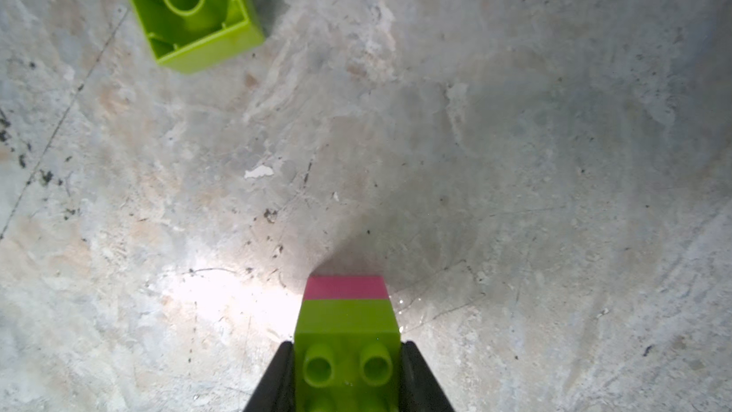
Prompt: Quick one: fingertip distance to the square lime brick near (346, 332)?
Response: Around 1.5 cm.

